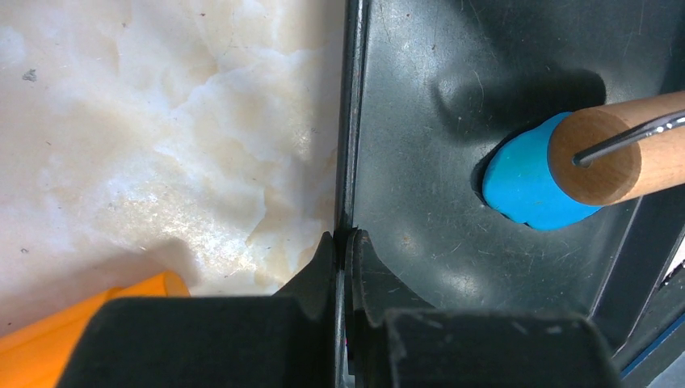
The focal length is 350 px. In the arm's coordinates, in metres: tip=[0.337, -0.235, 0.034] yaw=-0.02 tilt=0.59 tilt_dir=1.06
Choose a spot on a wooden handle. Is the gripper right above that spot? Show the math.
Wooden handle: at (638, 170)
Going straight down, the gripper lands at: (336, 221)
Error right in the picture ≈ 0.093 m
Error up in the picture ≈ 0.037 m
Picture right, in the arm's axes = (cos(yaw), sin(yaw)) = (cos(-0.02), sin(-0.02)) = (1.000, -0.020)
Picture up, in the arm's axes = (-sin(yaw), cos(yaw)) = (0.020, 1.000)
Move = error right * picture right + error up * picture up = 0.093 * (1.000, -0.020) + 0.037 * (0.020, 1.000) = (0.094, 0.035) m
Goal = tip + move = (0.337, -0.235) + (0.094, 0.035) = (0.431, -0.200) m
Length of the move = sqrt(0.094^2 + 0.035^2) = 0.100 m
Lined up (within 0.02 m)? 0.100 >= 0.02, so no
